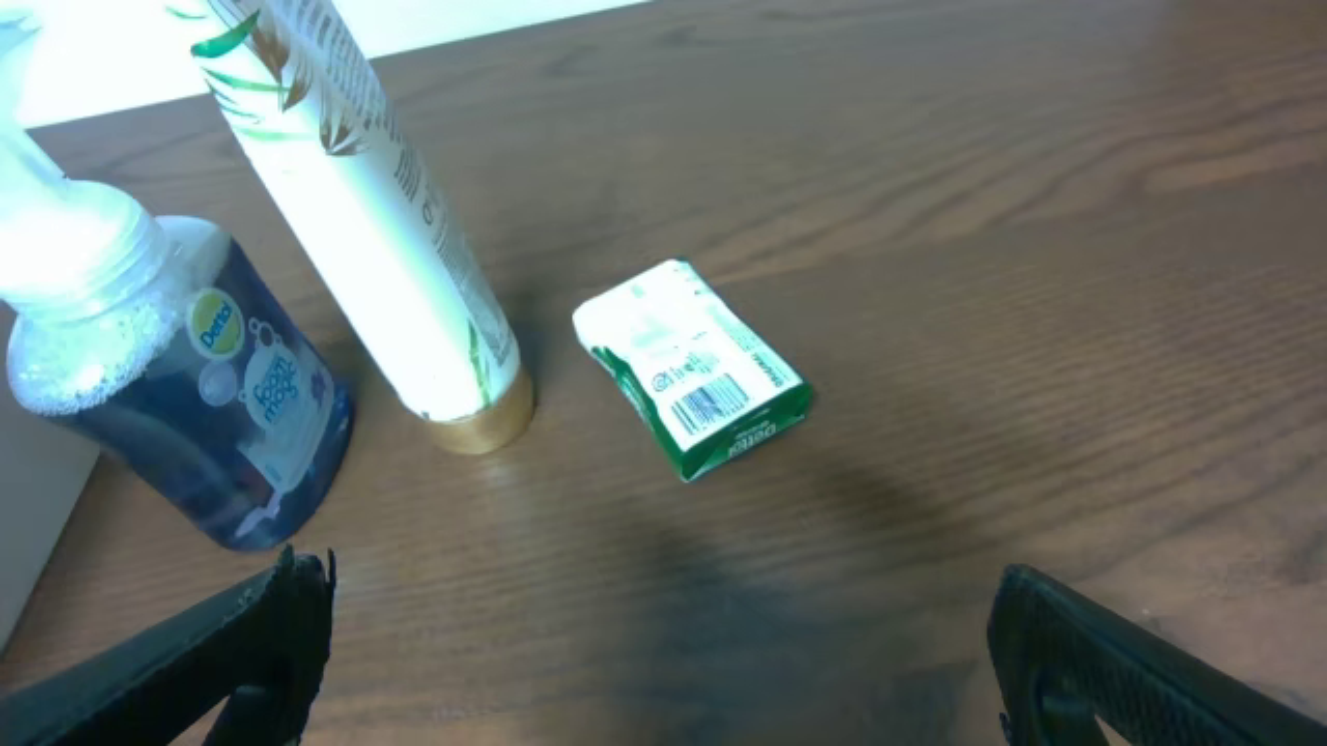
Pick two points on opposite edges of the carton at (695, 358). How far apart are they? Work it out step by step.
Physical size ≈ 5.2 cm
Opposite edges: (633, 406), (744, 323)
Apparent size = √((744 − 633)² + (406 − 323)²) = 139 px
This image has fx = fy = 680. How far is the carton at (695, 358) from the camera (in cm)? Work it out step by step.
Distance = focal length × physical size / apparent size = 680 × 5.2 / 139 = 25.4 cm
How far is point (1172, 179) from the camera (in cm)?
32.0
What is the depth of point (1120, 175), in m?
0.33
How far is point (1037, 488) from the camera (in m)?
0.23
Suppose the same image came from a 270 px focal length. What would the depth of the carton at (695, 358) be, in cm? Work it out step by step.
Distance = focal length × physical size / apparent size = 270 × 5.2 / 139 = 10.1 cm
